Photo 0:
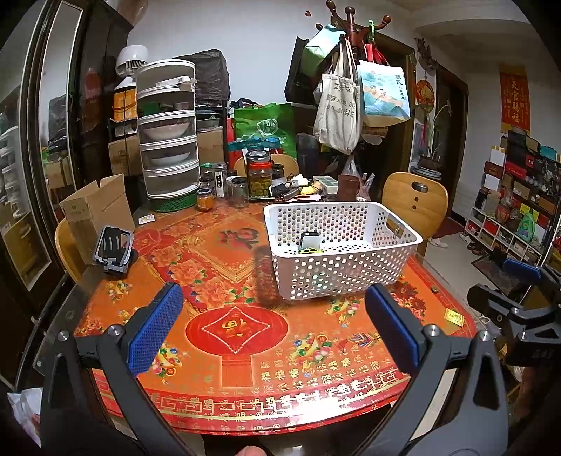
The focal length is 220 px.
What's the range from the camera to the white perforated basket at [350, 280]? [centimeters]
38 centimeters.
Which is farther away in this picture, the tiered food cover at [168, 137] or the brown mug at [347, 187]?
The brown mug.
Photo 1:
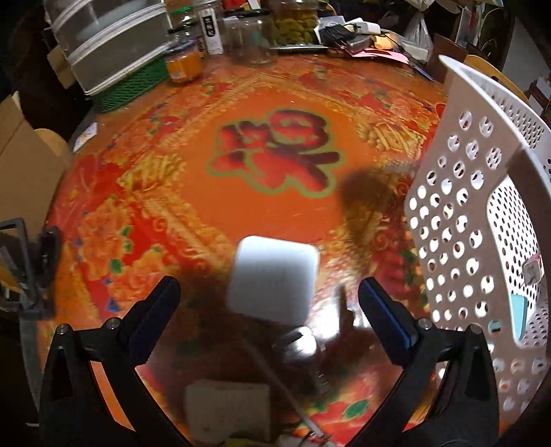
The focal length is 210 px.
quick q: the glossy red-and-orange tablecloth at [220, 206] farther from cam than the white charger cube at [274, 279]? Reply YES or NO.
YES.
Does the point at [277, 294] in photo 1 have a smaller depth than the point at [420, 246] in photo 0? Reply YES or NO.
YES.
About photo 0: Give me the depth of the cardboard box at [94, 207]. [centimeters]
41 centimeters.
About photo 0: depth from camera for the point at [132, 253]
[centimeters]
51 centimeters.
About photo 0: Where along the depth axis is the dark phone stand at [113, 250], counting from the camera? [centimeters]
44 centimeters.
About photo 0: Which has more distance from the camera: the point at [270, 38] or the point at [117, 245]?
The point at [270, 38].
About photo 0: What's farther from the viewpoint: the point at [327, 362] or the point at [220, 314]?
The point at [220, 314].
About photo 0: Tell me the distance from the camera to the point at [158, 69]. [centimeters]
55 centimeters.
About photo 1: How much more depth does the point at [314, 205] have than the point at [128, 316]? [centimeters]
10 centimeters.
